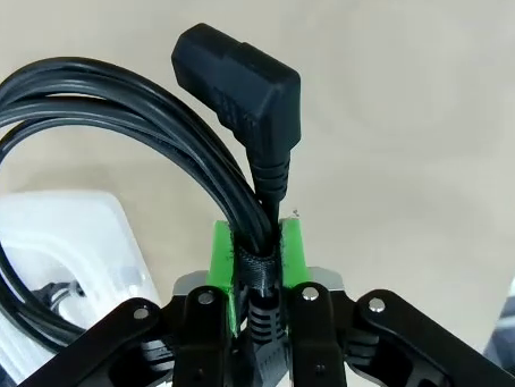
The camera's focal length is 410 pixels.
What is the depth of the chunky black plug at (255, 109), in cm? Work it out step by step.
True span ≈ 2.4 cm
Endpoints: (229, 128), (300, 80)
Span in pixels = √((300 − 229)² + (128 − 80)²) = 86 px
Depth = focal length × true span / span in pixels = 410 × 2.4 / 86 = 11.4 cm
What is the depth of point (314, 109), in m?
0.326
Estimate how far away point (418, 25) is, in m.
0.288
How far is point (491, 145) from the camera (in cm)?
31.9
